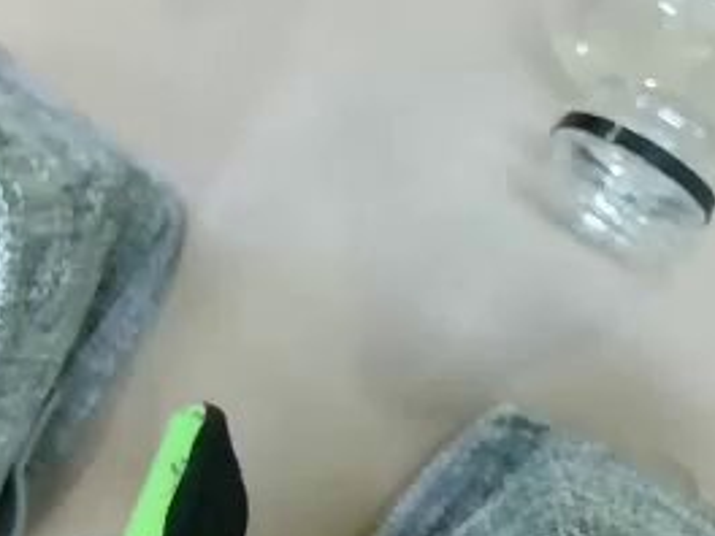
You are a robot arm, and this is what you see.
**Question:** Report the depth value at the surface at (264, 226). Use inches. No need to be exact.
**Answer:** Approx. 10 inches

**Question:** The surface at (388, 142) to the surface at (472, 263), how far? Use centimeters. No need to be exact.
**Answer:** Approx. 4 centimeters

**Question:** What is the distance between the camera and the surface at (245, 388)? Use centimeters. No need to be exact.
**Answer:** Approx. 25 centimeters

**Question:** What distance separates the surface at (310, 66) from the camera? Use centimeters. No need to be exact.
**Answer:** Approx. 25 centimeters

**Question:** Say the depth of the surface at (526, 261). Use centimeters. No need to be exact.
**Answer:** Approx. 25 centimeters

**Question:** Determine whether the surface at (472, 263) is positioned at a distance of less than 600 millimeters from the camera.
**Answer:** Yes

